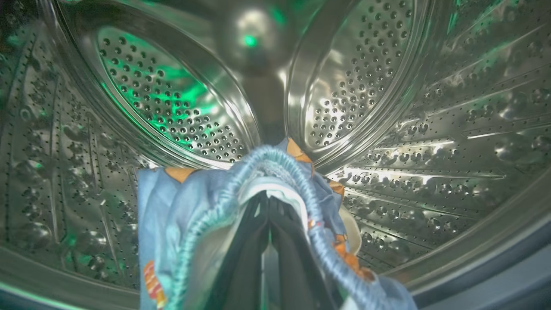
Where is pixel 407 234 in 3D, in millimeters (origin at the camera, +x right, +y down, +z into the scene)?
(148, 93, 229)

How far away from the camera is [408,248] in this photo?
218 millimetres

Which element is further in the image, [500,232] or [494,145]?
[494,145]

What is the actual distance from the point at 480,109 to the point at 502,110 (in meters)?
0.019

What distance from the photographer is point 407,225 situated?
23.5 centimetres

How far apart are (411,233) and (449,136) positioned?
0.118 m

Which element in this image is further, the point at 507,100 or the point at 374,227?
the point at 374,227

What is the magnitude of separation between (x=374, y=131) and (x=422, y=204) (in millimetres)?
122

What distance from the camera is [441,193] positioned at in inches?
8.82

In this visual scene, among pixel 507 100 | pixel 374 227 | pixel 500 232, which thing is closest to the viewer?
pixel 500 232

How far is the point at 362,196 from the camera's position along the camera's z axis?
30.0 cm

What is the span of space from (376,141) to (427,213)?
0.401ft

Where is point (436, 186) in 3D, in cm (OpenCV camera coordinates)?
(18.2, 4.1, 23.1)

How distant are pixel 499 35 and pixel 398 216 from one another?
0.215m

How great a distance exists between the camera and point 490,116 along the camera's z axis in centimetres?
19.9

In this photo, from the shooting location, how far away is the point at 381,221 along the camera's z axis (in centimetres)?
26.0

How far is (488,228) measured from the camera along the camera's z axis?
11.9 centimetres

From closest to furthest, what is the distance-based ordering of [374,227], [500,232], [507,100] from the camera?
[500,232] → [507,100] → [374,227]

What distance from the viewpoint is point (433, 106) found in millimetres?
259

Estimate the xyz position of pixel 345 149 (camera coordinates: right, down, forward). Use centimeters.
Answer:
(11.3, 0.0, 33.3)

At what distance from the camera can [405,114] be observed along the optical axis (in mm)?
288

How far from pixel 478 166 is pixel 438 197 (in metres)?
0.049

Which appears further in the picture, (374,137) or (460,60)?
(374,137)
